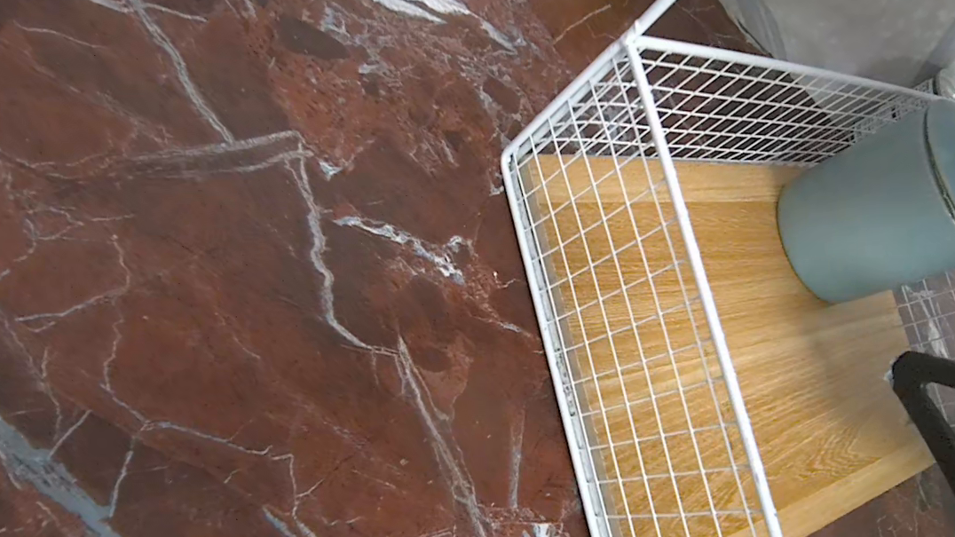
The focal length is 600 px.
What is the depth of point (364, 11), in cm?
25.0
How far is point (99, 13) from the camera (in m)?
0.20
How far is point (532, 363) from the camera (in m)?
0.25
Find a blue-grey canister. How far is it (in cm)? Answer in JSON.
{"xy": [896, 212], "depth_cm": 30.1}
